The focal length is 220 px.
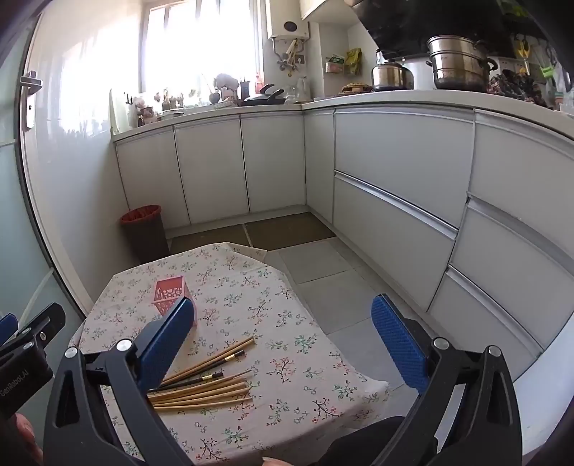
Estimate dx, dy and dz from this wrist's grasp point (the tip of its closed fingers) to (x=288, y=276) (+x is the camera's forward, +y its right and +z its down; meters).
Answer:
(0.886, 0.024, 0.147)

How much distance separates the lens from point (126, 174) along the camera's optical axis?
1078mm

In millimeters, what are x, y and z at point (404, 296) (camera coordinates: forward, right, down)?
(785, 492, 244)

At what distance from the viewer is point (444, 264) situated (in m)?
0.54

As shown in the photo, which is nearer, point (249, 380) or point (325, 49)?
point (249, 380)

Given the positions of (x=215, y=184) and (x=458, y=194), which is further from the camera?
(x=215, y=184)

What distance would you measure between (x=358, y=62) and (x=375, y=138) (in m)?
1.11

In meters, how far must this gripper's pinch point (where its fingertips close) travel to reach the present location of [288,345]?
0.33

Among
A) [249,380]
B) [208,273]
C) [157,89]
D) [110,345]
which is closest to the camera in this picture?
[249,380]

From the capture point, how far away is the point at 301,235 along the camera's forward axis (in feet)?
4.41

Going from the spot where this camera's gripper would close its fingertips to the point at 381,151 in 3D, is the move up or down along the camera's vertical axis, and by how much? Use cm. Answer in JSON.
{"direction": "up", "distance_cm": 35.3}

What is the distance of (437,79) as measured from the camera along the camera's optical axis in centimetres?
51.5

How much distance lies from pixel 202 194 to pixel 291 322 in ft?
3.61

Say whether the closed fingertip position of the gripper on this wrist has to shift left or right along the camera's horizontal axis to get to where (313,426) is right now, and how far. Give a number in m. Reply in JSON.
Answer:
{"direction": "right", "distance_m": 0.047}

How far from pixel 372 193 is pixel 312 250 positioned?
1.604ft

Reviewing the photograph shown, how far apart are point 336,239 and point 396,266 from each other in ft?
1.75

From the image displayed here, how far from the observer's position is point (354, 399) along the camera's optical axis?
11.38 inches

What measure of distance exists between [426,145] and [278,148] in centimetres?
97.4

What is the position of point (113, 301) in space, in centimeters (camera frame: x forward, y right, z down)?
(50.9, -52.3, 19.8)

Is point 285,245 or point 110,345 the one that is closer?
point 110,345

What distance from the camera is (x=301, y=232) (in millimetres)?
1382

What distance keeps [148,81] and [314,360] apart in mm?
2193

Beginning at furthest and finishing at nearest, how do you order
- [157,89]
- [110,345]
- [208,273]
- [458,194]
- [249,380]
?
[157,89] > [208,273] > [458,194] > [110,345] > [249,380]

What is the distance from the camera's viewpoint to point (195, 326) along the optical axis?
0.45 metres

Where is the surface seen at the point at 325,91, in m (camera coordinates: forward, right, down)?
(1.419, 0.324, -1.122)

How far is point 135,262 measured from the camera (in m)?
1.15

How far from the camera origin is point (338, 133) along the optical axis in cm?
95.8
